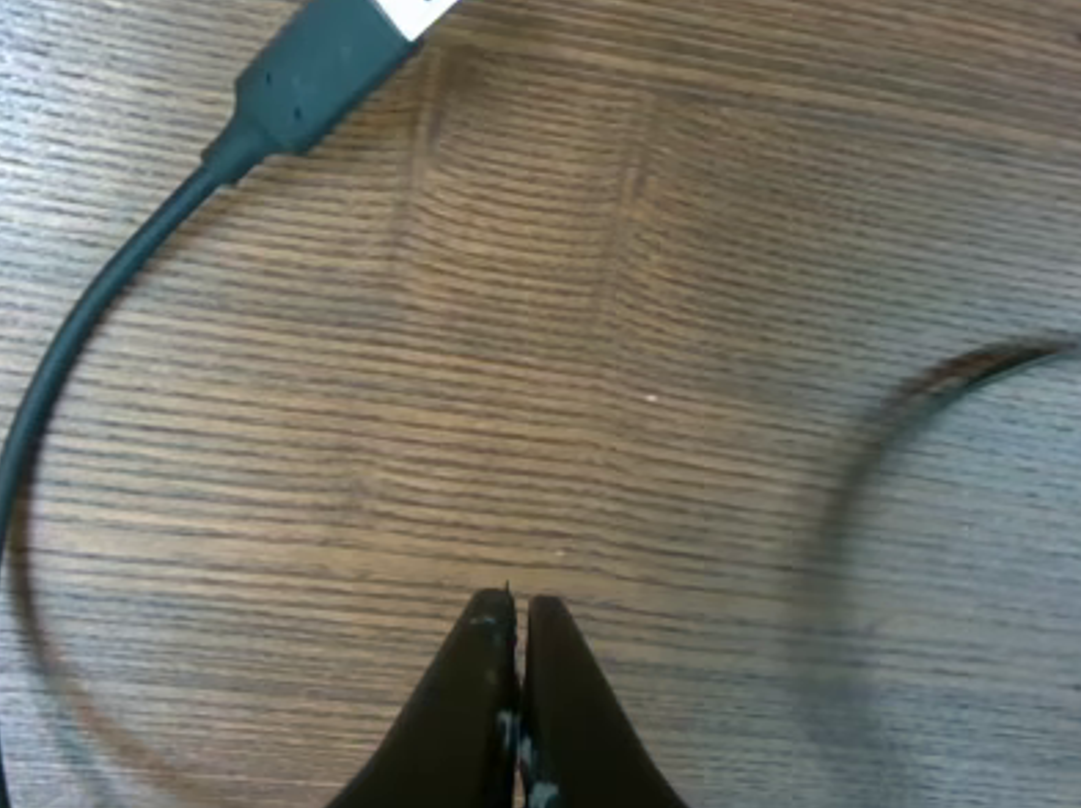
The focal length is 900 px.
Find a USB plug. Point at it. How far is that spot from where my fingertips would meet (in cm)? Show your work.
Where the fingertips would meet: at (521, 640), depth ≈ 9.5 cm
USB plug: at (347, 37), depth ≈ 12.4 cm
Forward = object depth - fingertip depth = 12.4 - 9.5 = 2.9 cm
Right of the fingertips ≈ -2.4 cm
Down from the fingertips ≈ -7.4 cm
Straight-line distance = sqrt(forward^2 + right^2 + down^2) = sqrt(2.9^2 + (-2.4)^2 + (-7.4)^2) = 8.3 cm
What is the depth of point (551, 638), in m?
0.080
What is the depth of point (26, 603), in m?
0.151
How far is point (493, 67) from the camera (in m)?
0.148
